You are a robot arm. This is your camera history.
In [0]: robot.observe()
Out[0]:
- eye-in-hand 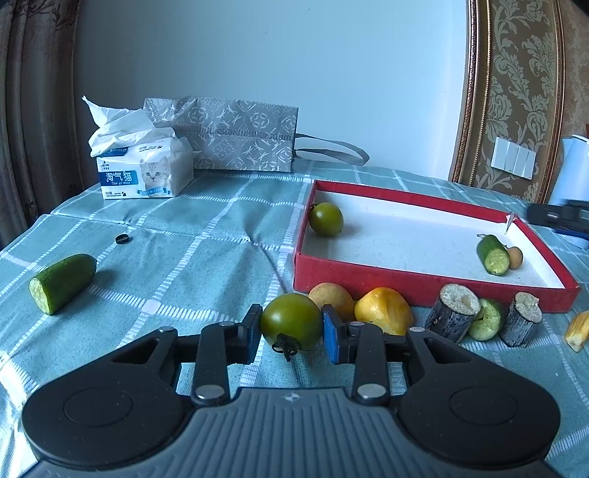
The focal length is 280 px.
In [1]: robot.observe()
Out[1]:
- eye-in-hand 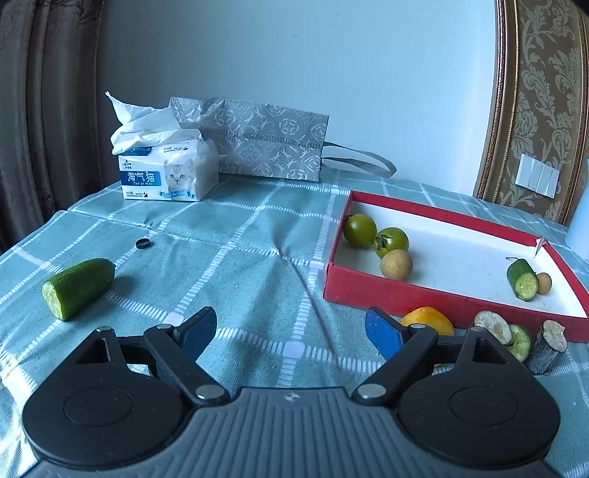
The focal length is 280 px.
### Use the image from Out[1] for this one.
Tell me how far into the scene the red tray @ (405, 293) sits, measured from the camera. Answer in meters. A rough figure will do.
approximately 0.18 m

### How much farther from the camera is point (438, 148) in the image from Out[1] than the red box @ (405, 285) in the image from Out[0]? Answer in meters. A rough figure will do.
0.45 m

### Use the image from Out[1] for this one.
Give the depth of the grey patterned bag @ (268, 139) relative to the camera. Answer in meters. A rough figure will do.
approximately 0.44 m

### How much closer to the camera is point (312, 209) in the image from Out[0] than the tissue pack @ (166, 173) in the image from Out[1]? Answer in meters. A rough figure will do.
0.05 m

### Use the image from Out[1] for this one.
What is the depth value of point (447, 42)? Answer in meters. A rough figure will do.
approximately 0.49 m

